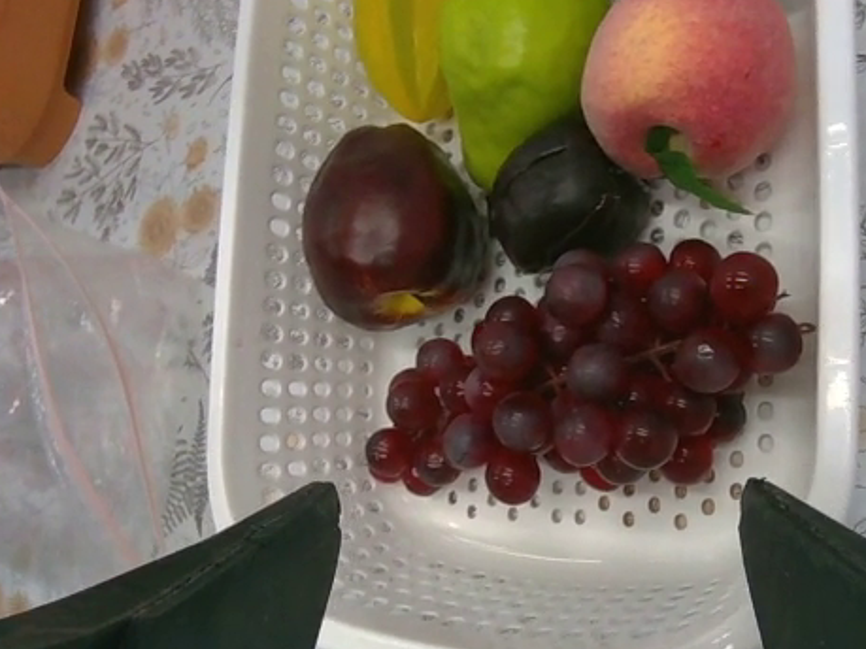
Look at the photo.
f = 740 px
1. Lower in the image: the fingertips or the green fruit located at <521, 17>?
The fingertips
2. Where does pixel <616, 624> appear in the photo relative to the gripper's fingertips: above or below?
Below
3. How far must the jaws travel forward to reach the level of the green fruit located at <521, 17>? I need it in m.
0.195
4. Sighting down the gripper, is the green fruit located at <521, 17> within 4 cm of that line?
Yes
